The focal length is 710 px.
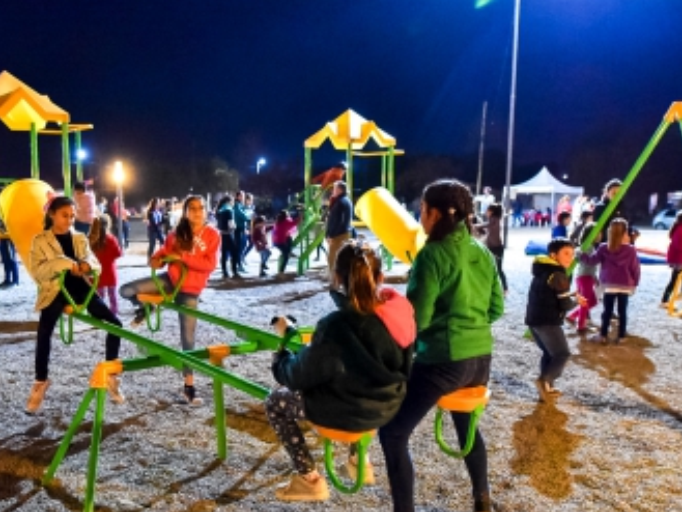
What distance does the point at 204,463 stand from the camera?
176 inches

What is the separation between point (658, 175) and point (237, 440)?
174ft

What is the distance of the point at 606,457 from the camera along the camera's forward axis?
4.91 m

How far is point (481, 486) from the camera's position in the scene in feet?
12.5

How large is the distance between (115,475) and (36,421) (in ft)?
4.47

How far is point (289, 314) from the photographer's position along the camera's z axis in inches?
417

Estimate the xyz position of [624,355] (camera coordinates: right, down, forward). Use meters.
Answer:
(3.10, 1.11, 8.13)

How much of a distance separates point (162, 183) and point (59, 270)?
173ft

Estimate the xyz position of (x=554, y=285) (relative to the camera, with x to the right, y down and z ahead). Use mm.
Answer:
(1700, 246, 5921)

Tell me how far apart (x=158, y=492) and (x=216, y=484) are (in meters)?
0.35

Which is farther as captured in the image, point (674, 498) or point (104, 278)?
point (104, 278)

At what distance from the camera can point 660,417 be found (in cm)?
583

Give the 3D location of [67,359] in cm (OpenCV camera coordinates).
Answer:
(-289, 109, 720)

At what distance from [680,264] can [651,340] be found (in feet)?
7.89

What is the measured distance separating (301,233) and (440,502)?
12294mm

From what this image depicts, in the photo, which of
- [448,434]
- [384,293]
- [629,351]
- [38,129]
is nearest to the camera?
[384,293]

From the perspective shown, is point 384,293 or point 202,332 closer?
point 384,293

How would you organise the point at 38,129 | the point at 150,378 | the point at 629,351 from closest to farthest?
the point at 150,378 → the point at 629,351 → the point at 38,129

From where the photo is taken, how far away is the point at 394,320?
3.01 metres

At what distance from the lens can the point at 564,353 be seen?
6.09 m

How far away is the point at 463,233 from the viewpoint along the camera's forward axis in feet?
11.3

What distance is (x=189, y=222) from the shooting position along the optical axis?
591 centimetres

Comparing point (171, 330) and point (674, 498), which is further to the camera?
point (171, 330)
